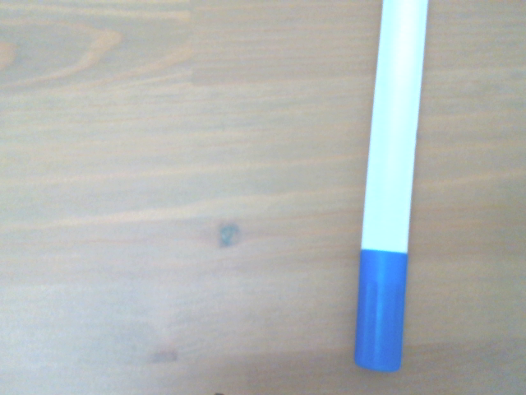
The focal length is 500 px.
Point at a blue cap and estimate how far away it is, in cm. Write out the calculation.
Position in the image: (380, 312)
Endpoints: (377, 370), (384, 251)
Span in the image = sqrt((384 - 377)**2 + (370 - 251)**2) = 119 px
Actual span ~ 3.7 cm
Depth = focal length * actual span / span in the image = 500 * 3.7 / 119 = 15.5 cm
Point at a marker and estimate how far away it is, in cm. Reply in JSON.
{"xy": [394, 147], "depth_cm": 16.6}
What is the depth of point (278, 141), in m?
0.180
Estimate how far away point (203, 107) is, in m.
0.181
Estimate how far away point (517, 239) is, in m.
0.174
